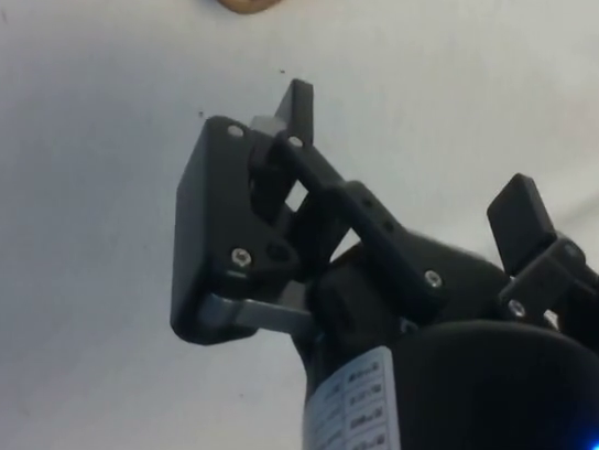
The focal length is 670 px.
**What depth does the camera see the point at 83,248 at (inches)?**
16.0 in

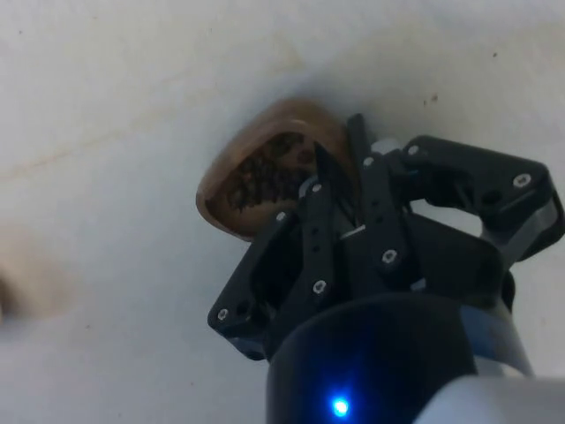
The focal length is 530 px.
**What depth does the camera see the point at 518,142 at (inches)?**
11.4 in

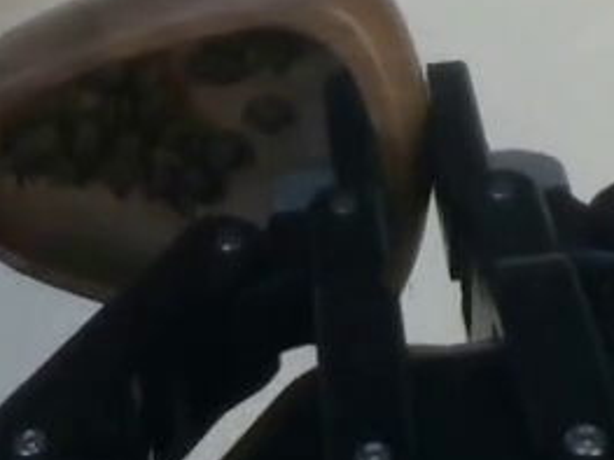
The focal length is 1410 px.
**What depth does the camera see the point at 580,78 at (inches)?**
21.7 in

